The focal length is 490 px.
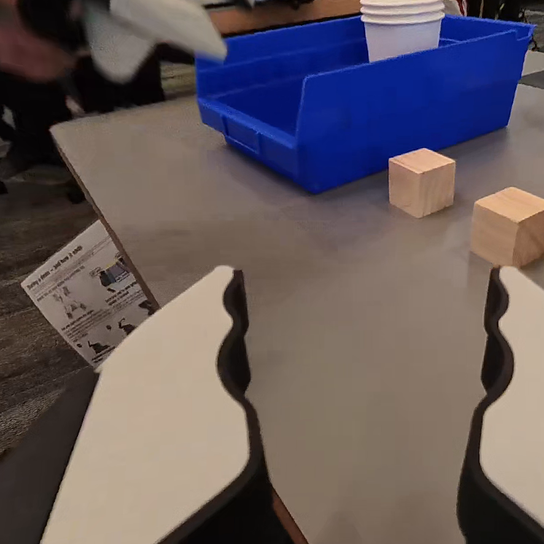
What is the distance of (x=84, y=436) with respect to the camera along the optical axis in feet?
0.27

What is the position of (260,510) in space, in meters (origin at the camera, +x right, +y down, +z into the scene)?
(-0.001, 0.036, 0.075)

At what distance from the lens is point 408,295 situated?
1.006ft

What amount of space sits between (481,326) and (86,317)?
706 mm

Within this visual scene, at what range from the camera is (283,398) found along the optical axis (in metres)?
0.26

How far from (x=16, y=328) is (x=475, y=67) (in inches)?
62.91

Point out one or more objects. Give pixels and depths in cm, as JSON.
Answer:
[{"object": "blue bin", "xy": [355, 105], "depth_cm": 42.1}, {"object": "grey table", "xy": [355, 322], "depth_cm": 29.3}]

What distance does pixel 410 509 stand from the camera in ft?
0.62

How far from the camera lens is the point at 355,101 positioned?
41.8 centimetres

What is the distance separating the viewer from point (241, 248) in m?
0.39

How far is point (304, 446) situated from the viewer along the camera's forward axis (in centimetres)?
22.7

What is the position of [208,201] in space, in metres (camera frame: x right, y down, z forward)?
(-0.050, -0.062, 0.471)

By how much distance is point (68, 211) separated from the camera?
2389 mm
